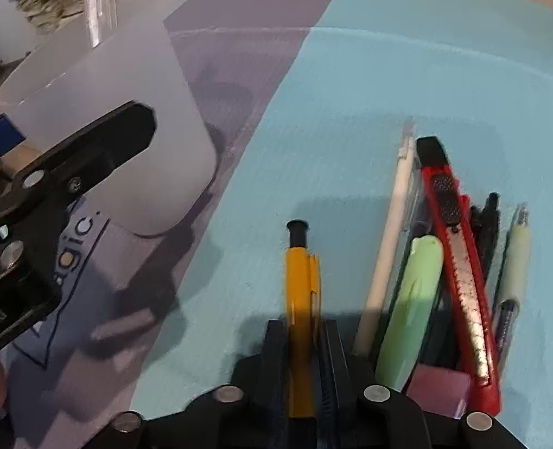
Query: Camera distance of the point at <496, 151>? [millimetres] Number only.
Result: 147
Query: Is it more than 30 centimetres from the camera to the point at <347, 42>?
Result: No.
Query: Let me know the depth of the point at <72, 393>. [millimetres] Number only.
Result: 128
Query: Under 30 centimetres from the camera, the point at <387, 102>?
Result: Yes.
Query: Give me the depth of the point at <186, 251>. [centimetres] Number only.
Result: 15.4
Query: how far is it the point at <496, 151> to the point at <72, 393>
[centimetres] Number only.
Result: 25.2
